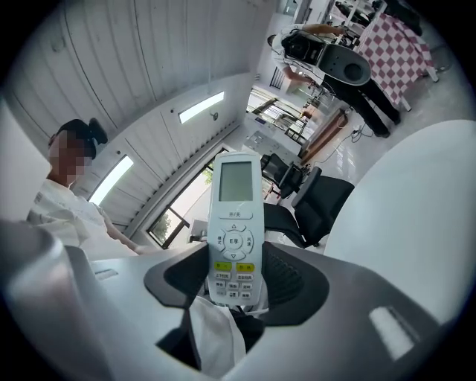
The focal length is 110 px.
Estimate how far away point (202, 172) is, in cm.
346.6
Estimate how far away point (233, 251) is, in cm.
9.1
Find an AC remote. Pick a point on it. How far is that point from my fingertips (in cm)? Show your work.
Where the fingertips would meet: pixel (229, 239), depth ≈ 10.7 cm
AC remote: pixel (235, 216), depth ≈ 9.9 cm
Ahead = object depth − fingertip depth = 9.9 − 10.7 = -0.8 cm
Right of the fingertips ≈ 0.6 cm
Down from the fingertips ≈ -2.6 cm
Straight-line distance = √(ahead² + right² + down²) = √((-0.8)² + 0.6² + (-2.6)²) = 2.8 cm
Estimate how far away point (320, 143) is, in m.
2.380
